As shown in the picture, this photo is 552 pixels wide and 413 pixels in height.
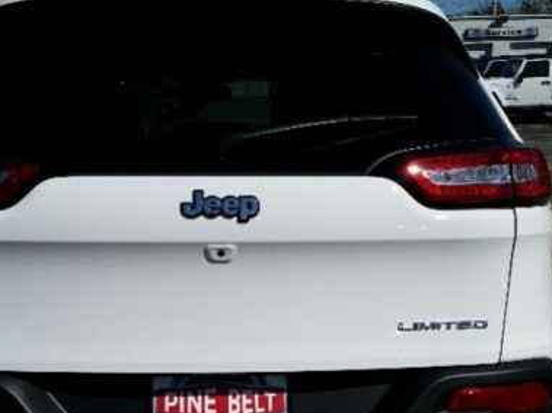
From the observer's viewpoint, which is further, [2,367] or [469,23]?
[469,23]

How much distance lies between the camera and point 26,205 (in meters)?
2.32

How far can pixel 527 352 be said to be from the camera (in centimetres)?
250

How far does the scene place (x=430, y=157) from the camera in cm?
243

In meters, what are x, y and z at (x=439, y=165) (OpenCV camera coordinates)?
(0.40, -0.10, 2.42)

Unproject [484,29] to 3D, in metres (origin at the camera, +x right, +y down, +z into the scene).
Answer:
(8.33, -7.06, 40.28)

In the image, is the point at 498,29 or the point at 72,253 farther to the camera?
the point at 498,29

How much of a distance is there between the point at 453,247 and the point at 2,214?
3.61ft

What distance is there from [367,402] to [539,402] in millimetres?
452

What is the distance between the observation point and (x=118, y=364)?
2.35 m

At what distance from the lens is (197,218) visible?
2322 mm

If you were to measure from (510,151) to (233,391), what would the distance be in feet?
3.01

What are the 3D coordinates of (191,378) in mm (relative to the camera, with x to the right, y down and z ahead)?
(-208, 425, 2382)

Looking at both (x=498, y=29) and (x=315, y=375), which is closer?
(x=315, y=375)

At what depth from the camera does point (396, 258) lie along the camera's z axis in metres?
2.40

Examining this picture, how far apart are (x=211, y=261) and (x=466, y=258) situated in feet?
2.07

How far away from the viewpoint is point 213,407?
2381 mm

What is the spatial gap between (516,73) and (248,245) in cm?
2906

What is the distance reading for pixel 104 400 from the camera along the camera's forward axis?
2360 millimetres

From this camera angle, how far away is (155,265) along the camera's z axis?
2.35m

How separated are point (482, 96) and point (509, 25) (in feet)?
129
